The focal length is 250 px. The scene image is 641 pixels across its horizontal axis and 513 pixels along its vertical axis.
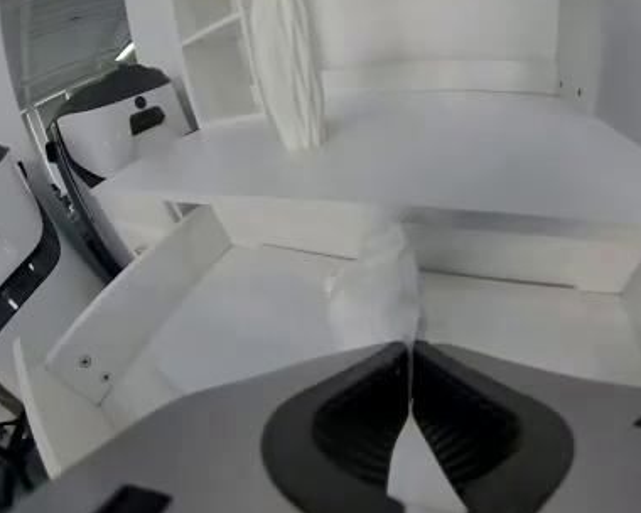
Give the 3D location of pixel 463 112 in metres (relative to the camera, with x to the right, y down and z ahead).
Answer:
(0.216, -0.231, 0.319)

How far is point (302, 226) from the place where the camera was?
0.305m

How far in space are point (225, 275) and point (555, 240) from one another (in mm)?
384

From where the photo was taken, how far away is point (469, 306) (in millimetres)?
207

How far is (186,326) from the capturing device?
308 millimetres

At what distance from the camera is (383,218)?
17.4 centimetres

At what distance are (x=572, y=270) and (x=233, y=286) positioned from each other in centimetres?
38.1

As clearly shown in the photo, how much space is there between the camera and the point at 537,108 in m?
0.284

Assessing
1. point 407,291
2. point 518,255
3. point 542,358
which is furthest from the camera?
point 518,255

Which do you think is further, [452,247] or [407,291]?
[452,247]

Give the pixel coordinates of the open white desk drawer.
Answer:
(127,318)

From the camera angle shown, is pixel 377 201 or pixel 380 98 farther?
pixel 380 98

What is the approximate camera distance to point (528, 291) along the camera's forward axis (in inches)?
7.54

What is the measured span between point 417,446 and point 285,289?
20.4 centimetres

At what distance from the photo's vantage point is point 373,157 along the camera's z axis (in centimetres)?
23.8

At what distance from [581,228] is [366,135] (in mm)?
261

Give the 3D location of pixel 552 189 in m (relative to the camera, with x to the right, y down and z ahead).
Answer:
(0.164, -0.045, 0.128)

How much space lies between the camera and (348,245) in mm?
286
